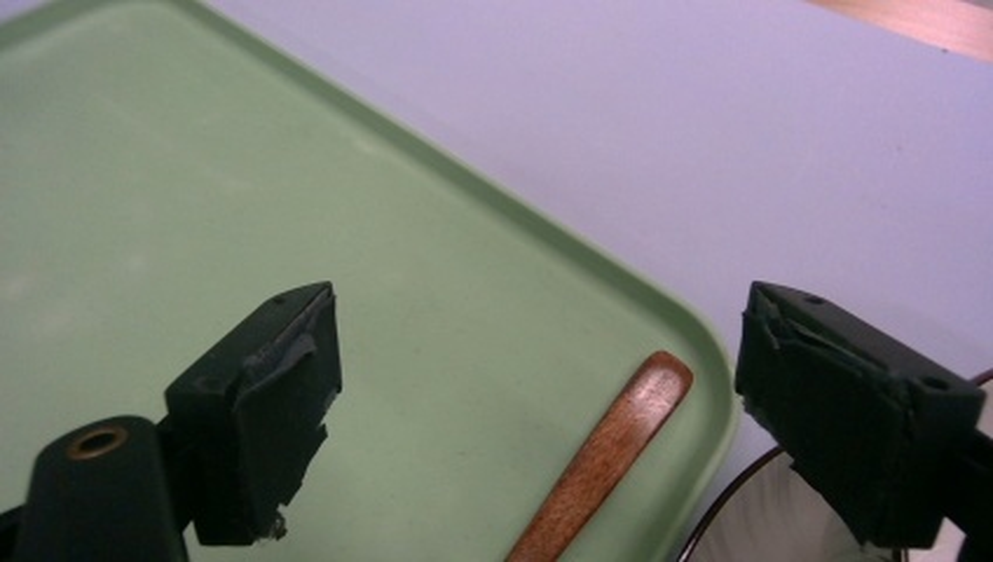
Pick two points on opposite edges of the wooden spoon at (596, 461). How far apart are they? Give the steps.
Real size: about 1.3 cm
Opposite edges: (581, 450), (618, 479)
Size in pixels = sqrt((618 - 581)^2 + (479 - 450)^2) = 47 px
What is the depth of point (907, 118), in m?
0.24
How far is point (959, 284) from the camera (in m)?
0.19
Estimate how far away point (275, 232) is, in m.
0.20
